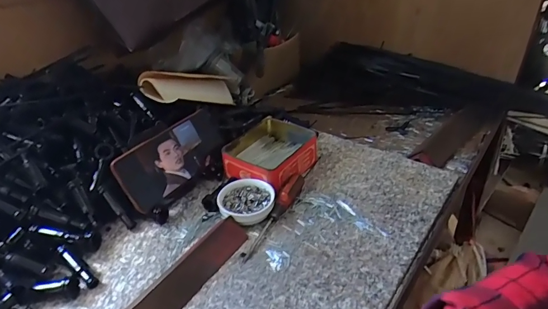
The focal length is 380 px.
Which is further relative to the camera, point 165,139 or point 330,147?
point 330,147

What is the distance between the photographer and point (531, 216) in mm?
1478

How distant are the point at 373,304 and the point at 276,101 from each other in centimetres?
56.8

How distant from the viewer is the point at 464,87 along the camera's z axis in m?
0.73

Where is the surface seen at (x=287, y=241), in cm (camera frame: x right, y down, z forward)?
(1.6, 10.6, 46.0)

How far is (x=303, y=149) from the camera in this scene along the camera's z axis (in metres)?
0.56

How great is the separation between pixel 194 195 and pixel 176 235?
0.08 meters

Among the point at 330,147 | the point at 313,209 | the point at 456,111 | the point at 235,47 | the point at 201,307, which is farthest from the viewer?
the point at 235,47

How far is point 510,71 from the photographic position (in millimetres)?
1172

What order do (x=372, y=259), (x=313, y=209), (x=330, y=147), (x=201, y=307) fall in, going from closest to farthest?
(x=201, y=307) → (x=372, y=259) → (x=313, y=209) → (x=330, y=147)

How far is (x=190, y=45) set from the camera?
2.536 feet

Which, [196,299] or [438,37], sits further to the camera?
[438,37]

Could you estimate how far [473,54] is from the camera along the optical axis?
40.98 inches

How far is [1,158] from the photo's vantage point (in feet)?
1.59

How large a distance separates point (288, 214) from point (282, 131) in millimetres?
175

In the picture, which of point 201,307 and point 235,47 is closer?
point 201,307

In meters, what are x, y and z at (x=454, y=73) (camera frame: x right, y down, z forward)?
(0.367, -0.164, 0.765)

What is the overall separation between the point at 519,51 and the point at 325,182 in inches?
35.52

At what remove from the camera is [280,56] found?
843mm

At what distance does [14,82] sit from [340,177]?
0.50 meters

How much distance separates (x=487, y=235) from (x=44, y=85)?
1.55m

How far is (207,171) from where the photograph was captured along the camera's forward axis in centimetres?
58.6

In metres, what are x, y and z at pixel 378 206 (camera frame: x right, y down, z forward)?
(0.141, 0.070, 0.505)
